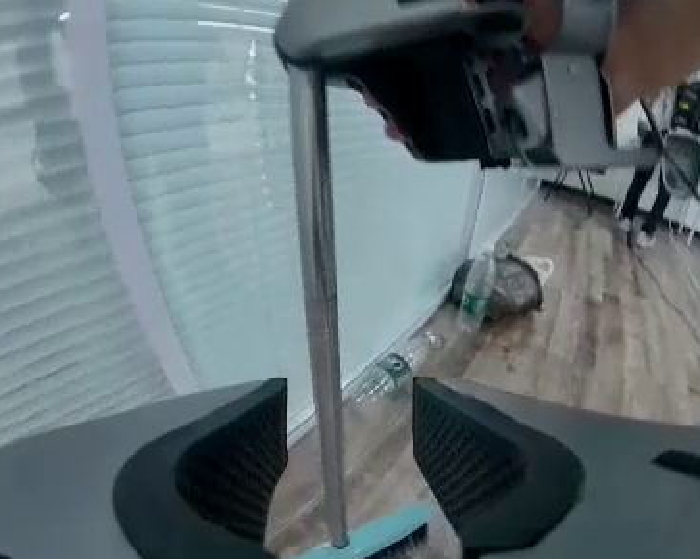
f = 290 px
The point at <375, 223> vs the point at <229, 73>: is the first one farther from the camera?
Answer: Yes
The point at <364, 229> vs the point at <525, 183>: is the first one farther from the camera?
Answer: No
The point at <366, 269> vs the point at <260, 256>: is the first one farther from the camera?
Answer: Yes
